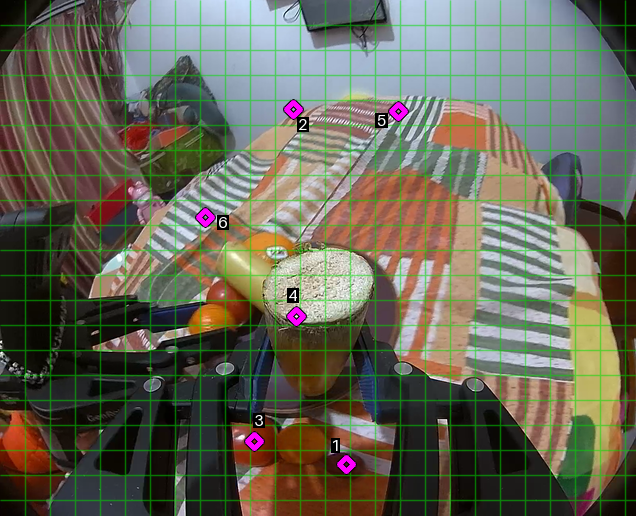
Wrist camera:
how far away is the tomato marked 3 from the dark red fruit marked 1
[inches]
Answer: 2.5 inches
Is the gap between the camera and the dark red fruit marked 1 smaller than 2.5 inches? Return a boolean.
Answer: False
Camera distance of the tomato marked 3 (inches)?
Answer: 5.1 inches
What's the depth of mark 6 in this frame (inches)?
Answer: 15.6 inches
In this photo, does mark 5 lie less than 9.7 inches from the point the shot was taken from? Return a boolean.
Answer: False
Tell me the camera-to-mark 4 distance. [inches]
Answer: 2.8 inches
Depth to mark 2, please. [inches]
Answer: 48.6 inches
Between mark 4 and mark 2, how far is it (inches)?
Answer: 58.3 inches
